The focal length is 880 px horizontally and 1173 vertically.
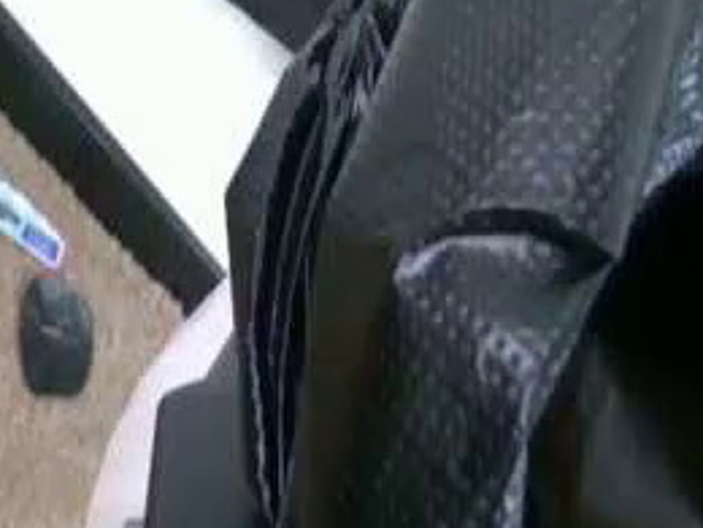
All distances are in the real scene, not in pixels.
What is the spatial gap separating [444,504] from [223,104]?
1.613 ft

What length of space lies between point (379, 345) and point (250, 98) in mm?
480

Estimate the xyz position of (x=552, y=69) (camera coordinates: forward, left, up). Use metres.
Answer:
(0.082, -0.017, 0.013)

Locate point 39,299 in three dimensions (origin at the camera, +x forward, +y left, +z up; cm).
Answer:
(55.4, 20.5, -1.7)

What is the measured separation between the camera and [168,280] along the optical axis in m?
0.652

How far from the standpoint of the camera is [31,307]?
1.798 ft

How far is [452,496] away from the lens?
0.073m

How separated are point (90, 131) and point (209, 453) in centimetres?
48.8

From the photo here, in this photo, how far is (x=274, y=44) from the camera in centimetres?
51.6

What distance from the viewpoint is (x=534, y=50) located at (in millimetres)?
83

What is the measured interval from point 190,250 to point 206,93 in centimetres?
11.3

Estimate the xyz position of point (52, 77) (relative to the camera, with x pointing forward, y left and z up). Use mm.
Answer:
(542, 189, 89)

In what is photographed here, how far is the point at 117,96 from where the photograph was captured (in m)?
0.551

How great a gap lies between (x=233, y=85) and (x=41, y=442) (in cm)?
21.0

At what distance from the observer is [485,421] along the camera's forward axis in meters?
0.073

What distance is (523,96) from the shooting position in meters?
0.081

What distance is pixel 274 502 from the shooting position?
0.328ft
